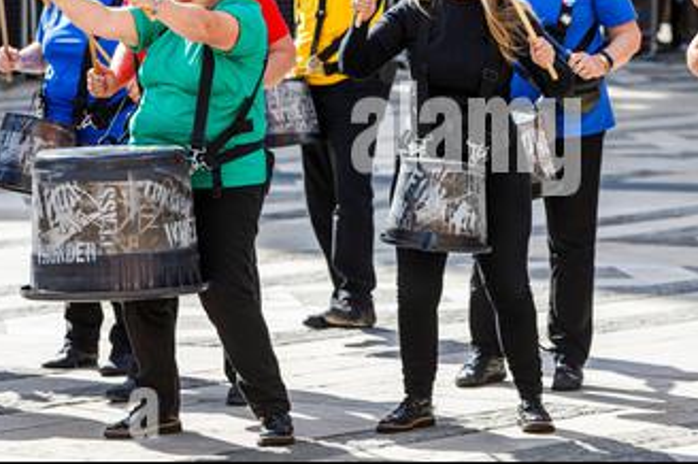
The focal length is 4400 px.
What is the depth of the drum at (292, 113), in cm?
1716.0
